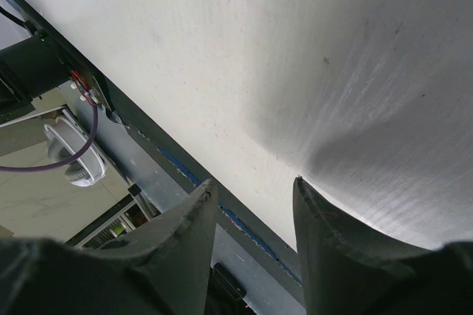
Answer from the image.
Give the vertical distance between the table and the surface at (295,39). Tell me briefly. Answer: Its height is 0 cm.
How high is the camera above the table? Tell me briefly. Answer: The camera is at 8 cm.
